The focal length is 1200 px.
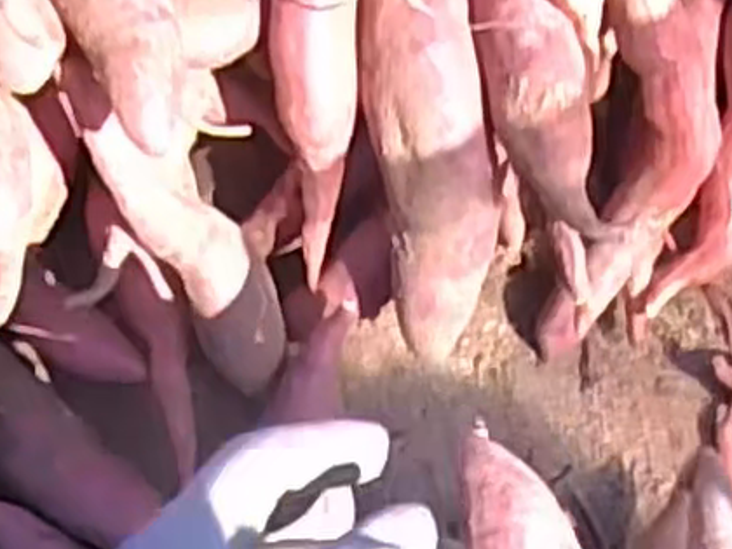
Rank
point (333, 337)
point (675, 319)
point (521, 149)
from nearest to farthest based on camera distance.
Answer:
point (521, 149)
point (333, 337)
point (675, 319)

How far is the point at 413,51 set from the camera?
1.629ft

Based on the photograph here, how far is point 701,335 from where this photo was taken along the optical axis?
62.2 centimetres

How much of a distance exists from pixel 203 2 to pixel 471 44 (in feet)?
0.378

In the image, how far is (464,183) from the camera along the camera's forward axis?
50.0cm

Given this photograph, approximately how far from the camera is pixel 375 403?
0.598 metres

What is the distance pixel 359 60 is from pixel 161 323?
150 mm

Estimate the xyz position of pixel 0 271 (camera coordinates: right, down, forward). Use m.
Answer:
(-0.124, -0.001, 0.414)

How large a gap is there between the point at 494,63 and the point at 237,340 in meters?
0.167

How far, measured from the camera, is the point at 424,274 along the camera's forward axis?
0.518 metres

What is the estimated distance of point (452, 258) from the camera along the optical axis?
51.3cm

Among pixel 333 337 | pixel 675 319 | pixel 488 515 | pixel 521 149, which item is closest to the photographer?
pixel 488 515

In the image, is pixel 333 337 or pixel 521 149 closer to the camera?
pixel 521 149

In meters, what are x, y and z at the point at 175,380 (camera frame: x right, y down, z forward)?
(-0.087, 0.048, 0.554)

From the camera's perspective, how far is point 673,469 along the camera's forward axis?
59.9 cm

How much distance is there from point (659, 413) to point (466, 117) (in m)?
0.207

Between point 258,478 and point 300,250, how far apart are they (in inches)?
9.84

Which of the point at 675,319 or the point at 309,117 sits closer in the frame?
the point at 309,117

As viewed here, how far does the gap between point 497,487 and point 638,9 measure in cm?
28.1

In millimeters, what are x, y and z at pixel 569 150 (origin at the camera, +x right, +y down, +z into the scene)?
(82, -50, 480)

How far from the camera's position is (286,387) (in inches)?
21.87

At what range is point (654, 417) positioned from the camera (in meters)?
0.610

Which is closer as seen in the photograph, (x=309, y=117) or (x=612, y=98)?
(x=309, y=117)
